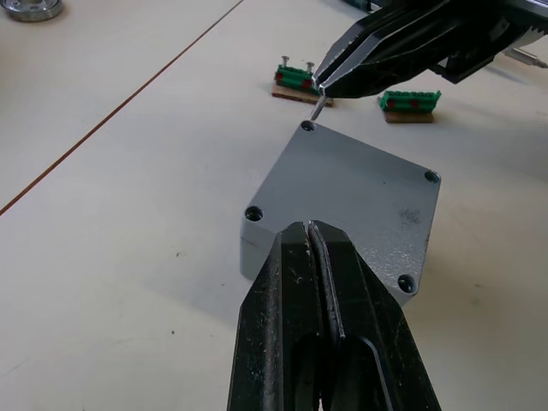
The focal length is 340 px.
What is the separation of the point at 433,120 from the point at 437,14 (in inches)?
6.39

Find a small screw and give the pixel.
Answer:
[318, 108]

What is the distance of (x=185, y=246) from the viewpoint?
0.605 feet

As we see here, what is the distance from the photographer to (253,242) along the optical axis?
0.485ft

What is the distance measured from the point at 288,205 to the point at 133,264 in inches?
3.56

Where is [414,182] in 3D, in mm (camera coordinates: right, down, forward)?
(67, -10, 162)

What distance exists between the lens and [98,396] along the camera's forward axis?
0.141 metres

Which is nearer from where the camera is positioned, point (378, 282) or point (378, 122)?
point (378, 282)

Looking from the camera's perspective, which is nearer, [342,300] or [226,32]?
[342,300]

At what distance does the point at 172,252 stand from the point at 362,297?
13.8cm

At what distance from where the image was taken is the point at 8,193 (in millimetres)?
188

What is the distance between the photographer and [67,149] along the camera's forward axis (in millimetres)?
211

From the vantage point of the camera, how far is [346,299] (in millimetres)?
63

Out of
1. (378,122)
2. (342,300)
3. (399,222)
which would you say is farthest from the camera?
(378,122)

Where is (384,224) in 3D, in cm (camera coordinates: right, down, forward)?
(4.8, 0.9, 14.7)

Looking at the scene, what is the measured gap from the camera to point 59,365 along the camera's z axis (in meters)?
0.145

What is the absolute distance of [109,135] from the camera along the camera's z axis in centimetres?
22.2

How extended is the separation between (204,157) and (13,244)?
0.375ft
